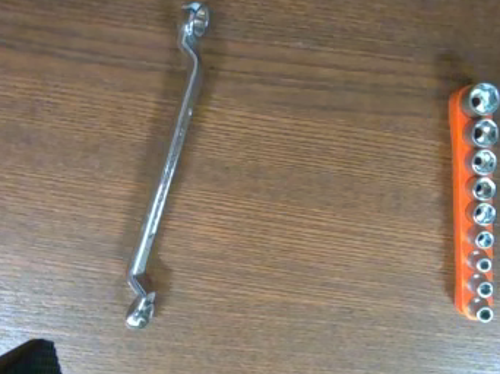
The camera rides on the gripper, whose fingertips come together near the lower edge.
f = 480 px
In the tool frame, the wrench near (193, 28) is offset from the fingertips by 5 centimeters left, 4 centimeters up and 17 centimeters forward.
